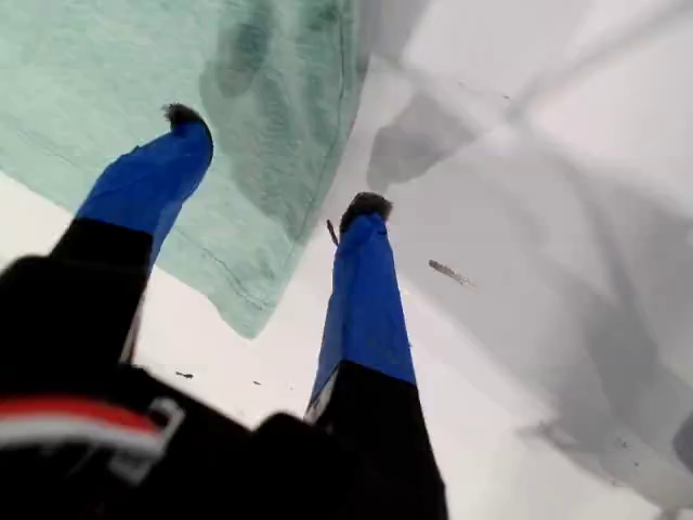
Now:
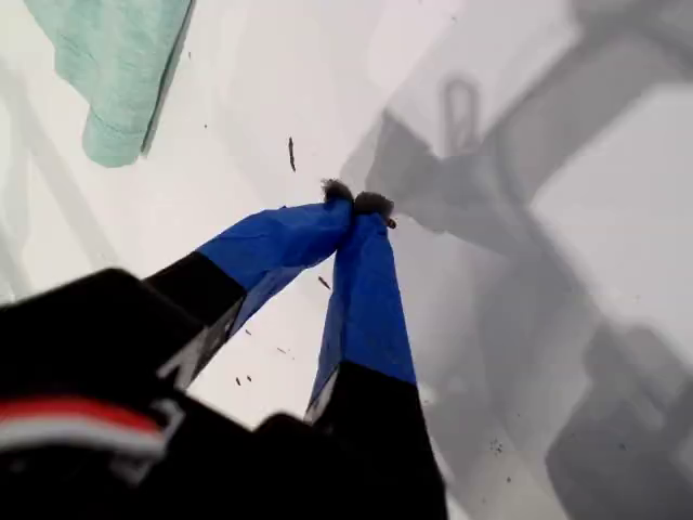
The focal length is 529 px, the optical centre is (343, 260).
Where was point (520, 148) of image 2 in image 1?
[597, 186]
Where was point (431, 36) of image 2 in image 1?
[479, 108]
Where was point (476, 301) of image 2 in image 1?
[578, 318]
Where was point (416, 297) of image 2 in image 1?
[512, 327]
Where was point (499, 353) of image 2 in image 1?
[610, 354]
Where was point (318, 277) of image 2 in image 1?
hidden
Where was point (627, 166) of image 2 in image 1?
out of view
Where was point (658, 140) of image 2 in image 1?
out of view
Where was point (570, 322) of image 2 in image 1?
[675, 314]
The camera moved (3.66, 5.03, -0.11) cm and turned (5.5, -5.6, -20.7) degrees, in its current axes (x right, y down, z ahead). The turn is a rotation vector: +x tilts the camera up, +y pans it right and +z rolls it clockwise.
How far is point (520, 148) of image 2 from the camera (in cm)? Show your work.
Match in image 1: (597, 186)
Lens distortion: small
With the camera's turn undone = (597, 186) rotated by (-5.5, 5.6, 20.7) degrees = (664, 343)
Shift in y = 343 - 148 = 195 px
Pixels from centre = 343 - 260 = 83 px
Depth = (focal length · move down - pixels from centre · move ahead) / shift = (529 · 5.03 - 83 · (-0.11)) / 195 = (2660.87 - (-9.13)) / 195 = 2670 / 195 = 13.7 cm
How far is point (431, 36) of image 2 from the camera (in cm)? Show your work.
Match in image 1: (479, 108)
Lens distortion: small
With the camera's turn undone = (479, 108) rotated by (-5.5, 5.6, 20.7) degrees = (569, 224)
Shift in y = 224 - 36 = 188 px
Pixels from centre = 224 - 260 = -36 px
Depth = (focal length · move down - pixels from centre · move ahead) / shift = (529 · 5.03 - (-36) · (-0.11)) / 188 = (2660.87 - 3.96) / 188 = 2656.91 / 188 = 14.1 cm
